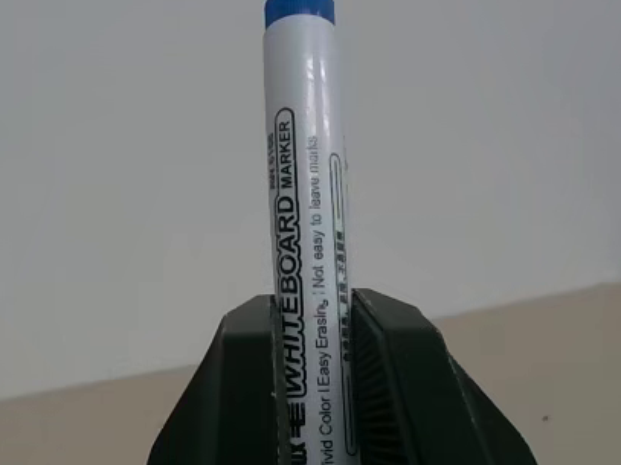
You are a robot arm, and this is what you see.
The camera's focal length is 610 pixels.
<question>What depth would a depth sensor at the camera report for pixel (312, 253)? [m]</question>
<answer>Roughly 0.091 m.</answer>
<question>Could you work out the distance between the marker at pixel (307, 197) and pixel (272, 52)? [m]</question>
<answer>That's roughly 0.025 m.</answer>
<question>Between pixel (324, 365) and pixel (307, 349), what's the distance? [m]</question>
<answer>My estimate is 0.003 m.</answer>
